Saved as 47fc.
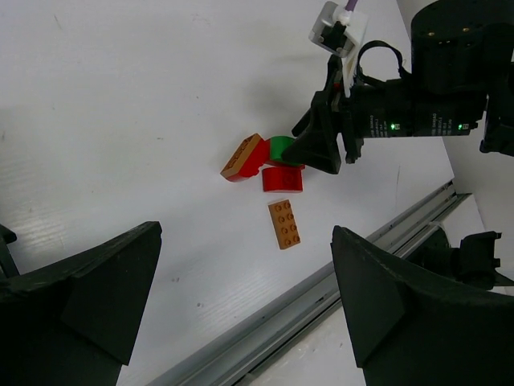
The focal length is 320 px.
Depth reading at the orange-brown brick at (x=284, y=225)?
43.2 centimeters, roughly.
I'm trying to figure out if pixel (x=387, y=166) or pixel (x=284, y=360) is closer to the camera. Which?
Pixel (x=284, y=360) is nearer.
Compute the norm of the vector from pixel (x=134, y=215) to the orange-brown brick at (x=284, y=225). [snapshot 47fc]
Around 19.5 centimeters.
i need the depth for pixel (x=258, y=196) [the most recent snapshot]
42.6 centimeters from the camera.
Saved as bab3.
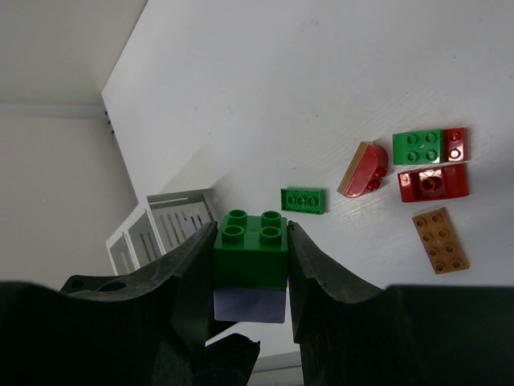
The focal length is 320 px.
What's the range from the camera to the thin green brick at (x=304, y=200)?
The camera is 41.8 centimeters from the thin green brick at (x=304, y=200).
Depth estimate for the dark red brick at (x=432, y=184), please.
Close to 31.0 centimeters.
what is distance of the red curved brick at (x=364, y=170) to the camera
Looks like 33.8 centimeters.
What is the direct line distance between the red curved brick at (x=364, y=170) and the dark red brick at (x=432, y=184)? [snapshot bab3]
roughly 6.8 centimeters
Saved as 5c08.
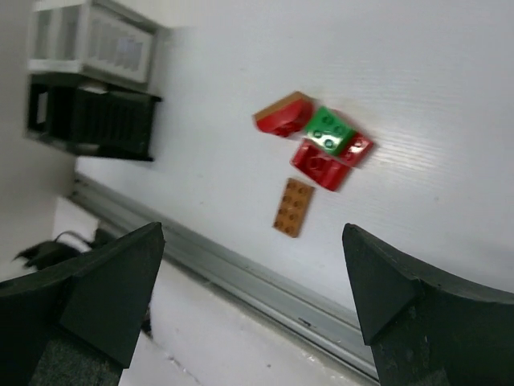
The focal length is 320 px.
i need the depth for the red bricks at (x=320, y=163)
33.0 centimeters.
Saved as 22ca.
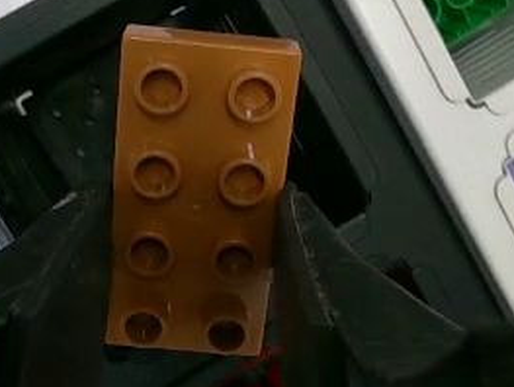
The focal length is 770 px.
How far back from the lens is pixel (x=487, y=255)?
Roughly 20.4 centimeters.
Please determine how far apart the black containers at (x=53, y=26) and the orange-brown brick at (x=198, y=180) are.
Just about 6.5 centimeters.
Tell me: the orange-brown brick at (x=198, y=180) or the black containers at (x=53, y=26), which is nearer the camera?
The orange-brown brick is the nearer one.
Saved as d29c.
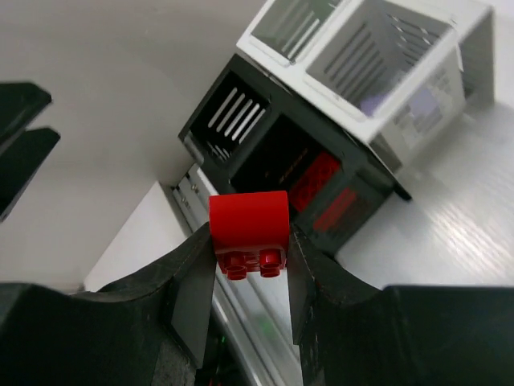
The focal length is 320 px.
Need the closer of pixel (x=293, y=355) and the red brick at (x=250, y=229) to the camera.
The red brick at (x=250, y=229), it seems.
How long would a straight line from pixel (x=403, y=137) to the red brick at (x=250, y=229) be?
Straight line: 17.6 centimeters.
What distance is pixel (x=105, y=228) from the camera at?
Pixel (x=105, y=228) sits about 56.6 centimeters away.
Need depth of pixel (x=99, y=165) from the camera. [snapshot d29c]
Looks like 48.0 centimeters.
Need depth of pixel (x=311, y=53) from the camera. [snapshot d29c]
I'd say 25.4 centimeters.
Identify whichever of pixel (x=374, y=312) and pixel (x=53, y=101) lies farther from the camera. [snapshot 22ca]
Pixel (x=53, y=101) is deeper.
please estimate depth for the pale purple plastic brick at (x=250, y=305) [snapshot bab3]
Close to 13.8 centimeters.
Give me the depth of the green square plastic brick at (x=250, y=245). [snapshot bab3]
The camera is 13.3 centimeters from the green square plastic brick at (x=250, y=245).
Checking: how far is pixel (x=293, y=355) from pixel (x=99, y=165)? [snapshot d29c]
About 38.4 centimeters, straight-line.
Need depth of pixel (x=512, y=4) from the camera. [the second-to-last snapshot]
About 28.5 centimeters.
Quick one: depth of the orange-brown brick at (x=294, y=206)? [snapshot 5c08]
Approximately 36.1 centimeters.
